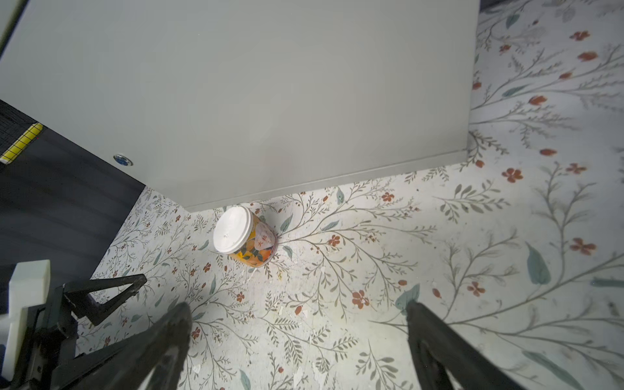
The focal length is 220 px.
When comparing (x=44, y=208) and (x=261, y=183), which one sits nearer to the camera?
(x=261, y=183)

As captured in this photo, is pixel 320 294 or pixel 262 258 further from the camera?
pixel 262 258

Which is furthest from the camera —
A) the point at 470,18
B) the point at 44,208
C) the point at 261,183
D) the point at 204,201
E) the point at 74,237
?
the point at 74,237

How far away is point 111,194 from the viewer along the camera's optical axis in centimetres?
69.9

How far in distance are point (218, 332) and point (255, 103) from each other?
298 mm

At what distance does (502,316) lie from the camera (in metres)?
0.187

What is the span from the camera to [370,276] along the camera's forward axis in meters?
0.254

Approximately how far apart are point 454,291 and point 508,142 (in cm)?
17.6

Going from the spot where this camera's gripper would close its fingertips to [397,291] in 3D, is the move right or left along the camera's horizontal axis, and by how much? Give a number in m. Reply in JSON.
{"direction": "right", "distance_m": 0.105}

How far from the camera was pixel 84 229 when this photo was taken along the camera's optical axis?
2.085ft

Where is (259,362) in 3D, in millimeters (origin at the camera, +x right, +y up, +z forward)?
(-50, -197, 265)

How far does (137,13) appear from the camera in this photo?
18.3 cm

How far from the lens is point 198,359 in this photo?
30.9 cm

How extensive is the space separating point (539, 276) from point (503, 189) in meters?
0.083

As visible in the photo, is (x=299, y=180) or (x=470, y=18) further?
(x=299, y=180)

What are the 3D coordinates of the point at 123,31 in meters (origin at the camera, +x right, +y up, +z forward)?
(-0.159, 0.134, 0.197)

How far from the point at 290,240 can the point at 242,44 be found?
24.3 centimetres

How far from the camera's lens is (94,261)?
64.5cm

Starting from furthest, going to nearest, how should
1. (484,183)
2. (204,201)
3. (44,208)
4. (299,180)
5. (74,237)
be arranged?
(74,237), (44,208), (204,201), (299,180), (484,183)

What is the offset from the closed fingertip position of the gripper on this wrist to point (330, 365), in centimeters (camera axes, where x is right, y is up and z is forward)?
(3.2, -12.2, 13.5)

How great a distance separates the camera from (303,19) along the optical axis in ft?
0.560

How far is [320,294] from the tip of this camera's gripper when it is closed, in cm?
19.3

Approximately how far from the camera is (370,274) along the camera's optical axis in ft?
0.836

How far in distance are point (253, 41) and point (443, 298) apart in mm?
283

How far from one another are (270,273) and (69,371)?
0.209 meters

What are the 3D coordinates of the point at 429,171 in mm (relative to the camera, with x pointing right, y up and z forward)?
(166, 22, 283)

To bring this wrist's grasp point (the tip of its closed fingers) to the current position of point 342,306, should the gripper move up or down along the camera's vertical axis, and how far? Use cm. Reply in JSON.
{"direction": "down", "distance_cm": 7.6}
